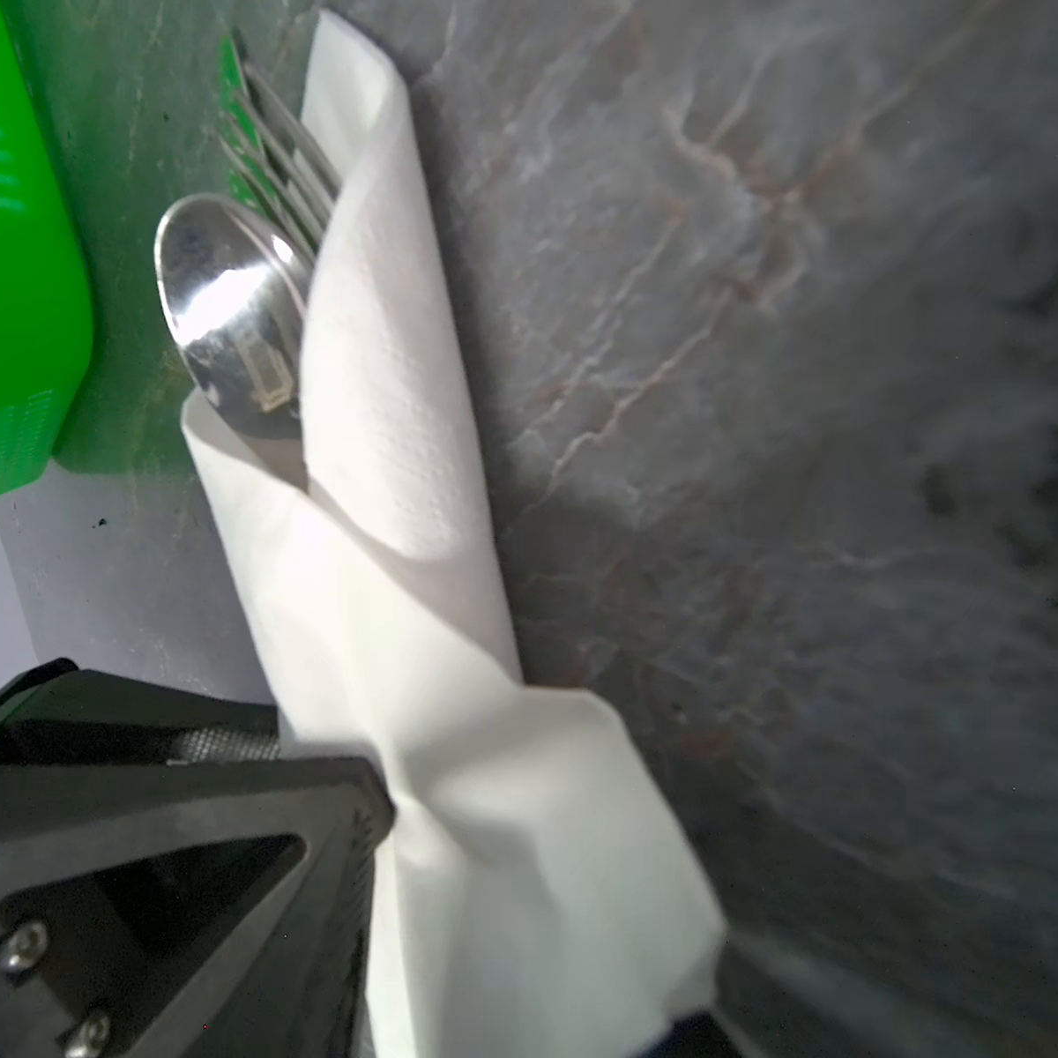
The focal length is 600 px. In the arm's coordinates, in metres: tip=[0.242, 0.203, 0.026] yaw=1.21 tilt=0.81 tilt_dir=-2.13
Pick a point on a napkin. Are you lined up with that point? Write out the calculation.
Napkin: at (599, 931)
Spot straight below the gripper: (458, 848)
Error right in the picture ≈ 0.028 m
Error up in the picture ≈ 0.012 m, ignoring height (the point only appears below the landing spot because of the viewpoint)
Picture right, in the arm's axes = (cos(yaw), sin(yaw)) = (cos(1.21), sin(1.21)) = (0.353, 0.936)
Picture up, in the arm's axes = (-sin(yaw), cos(yaw)) = (-0.936, 0.353)
Move = error right × picture right + error up × picture up = 0.028 × (0.353, 0.936) + 0.012 × (-0.936, 0.353) = (-0.001, 0.030) m
Target = tip + move = (0.242, 0.203) + (-0.001, 0.030) = (0.241, 0.233) m
Distance to move = √((-0.001)² + 0.030²) = 0.030 m
Lined up (within 0.02 m)? 0.030 ≥ 0.02, so no
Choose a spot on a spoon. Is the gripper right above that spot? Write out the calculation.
Spoon: at (234, 273)
Spot straight below the gripper: (458, 848)
Error right in the picture ≈ -0.047 m
Error up in the picture ≈ 0.081 m
Picture right, in the arm's axes = (cos(yaw), sin(yaw)) = (cos(1.21), sin(1.21)) = (0.353, 0.936)
Picture up, in the arm's axes = (-sin(yaw), cos(yaw)) = (-0.936, 0.353)
Move = error right × picture right + error up × picture up = -0.047 × (0.353, 0.936) + 0.081 × (-0.936, 0.353) = (-0.092, -0.015) m
Target = tip + move = (0.242, 0.203) + (-0.092, -0.015) = (0.150, 0.188) m
Distance to move = √((-0.092)² + (-0.015)²) = 0.093 m
Lined up (within 0.02 m)? 0.093 ≥ 0.02, so no
